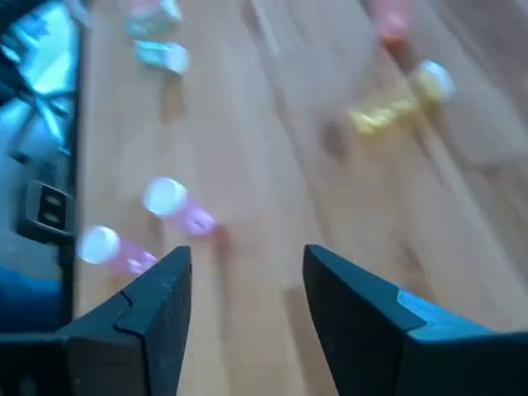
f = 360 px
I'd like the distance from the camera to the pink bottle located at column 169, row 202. 23.6 centimeters
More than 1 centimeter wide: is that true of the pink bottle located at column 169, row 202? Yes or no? Yes
